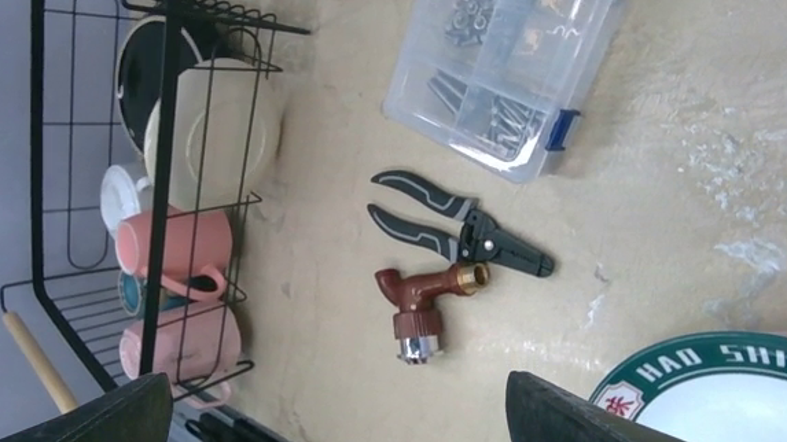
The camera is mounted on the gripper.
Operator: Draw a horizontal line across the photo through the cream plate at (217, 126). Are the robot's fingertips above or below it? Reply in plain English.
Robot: The robot's fingertips appear below the cream plate at (217, 126) in the photo.
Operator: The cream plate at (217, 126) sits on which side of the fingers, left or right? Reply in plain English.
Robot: Hmm, left.
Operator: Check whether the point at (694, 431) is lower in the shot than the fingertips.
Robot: Yes.
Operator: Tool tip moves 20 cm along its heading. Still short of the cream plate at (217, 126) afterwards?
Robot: yes
